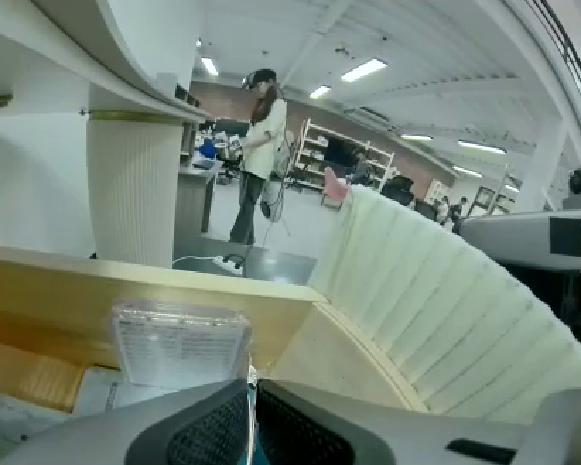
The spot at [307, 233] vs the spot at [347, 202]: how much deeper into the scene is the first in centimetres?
292.9 centimeters
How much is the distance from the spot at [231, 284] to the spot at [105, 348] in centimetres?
10.8 centimeters
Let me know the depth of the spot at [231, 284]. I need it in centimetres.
11.9 centimeters
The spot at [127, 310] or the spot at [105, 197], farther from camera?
The spot at [105, 197]
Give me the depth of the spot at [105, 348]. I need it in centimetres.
10.1 centimeters
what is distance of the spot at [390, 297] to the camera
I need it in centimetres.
11.2 centimeters
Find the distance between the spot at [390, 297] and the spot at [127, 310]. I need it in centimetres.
14.5 centimeters
